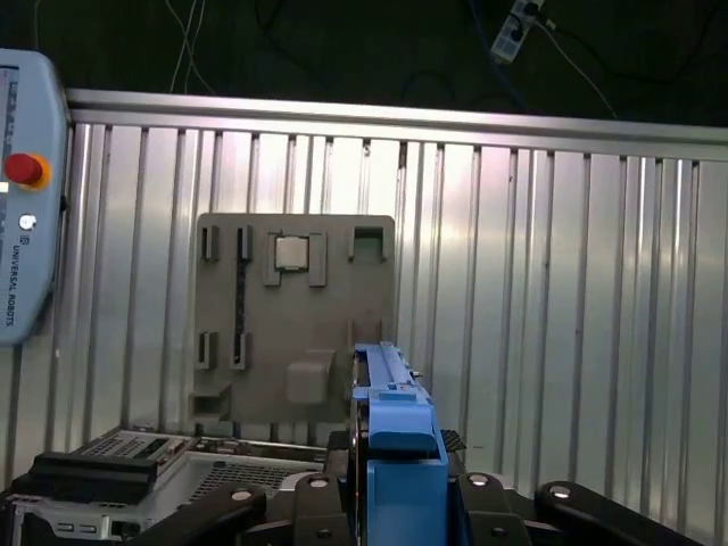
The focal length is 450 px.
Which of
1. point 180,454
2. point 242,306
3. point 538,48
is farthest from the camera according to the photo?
point 538,48

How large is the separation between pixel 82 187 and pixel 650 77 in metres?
1.550

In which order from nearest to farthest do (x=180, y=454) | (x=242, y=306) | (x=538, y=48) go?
1. (x=180, y=454)
2. (x=242, y=306)
3. (x=538, y=48)

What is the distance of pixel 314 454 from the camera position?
17.66 inches

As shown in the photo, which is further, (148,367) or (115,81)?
(115,81)

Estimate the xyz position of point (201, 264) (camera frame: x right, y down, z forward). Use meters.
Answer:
(-0.167, -0.014, 0.473)

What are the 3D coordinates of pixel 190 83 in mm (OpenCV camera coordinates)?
(-511, -582, 1341)

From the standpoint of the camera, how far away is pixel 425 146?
489mm

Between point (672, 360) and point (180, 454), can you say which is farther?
point (672, 360)

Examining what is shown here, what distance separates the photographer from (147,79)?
1343mm

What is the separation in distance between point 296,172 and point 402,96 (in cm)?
96.8

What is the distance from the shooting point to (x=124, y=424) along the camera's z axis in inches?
18.66

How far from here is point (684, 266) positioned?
48.7 centimetres

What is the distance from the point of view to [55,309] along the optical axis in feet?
1.574

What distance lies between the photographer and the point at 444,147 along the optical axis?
49.1 cm

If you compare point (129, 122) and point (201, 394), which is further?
point (129, 122)

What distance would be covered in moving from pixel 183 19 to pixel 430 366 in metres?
1.369

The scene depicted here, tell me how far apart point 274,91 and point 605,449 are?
1245 millimetres

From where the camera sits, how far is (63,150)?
1.505 feet

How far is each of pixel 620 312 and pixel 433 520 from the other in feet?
1.491

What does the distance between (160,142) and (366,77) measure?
0.988 m

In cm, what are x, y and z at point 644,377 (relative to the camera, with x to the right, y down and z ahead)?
(30.6, 10.7, 48.3)

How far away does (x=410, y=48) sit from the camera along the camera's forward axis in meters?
1.335
